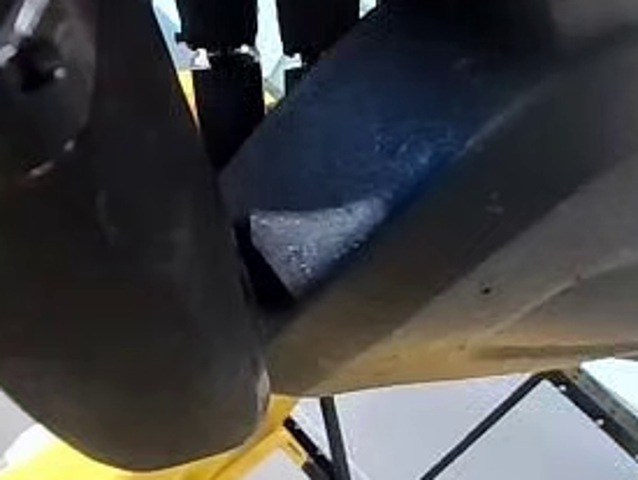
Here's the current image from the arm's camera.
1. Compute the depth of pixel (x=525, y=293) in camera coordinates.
I'd estimate 9.8 cm.
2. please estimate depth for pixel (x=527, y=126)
Close to 8.3 cm.
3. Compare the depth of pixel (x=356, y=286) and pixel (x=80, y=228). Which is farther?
Pixel (x=356, y=286), I'd say.
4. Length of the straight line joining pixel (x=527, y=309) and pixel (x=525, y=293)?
Around 0.5 cm.
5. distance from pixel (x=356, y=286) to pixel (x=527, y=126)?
approx 2.7 cm
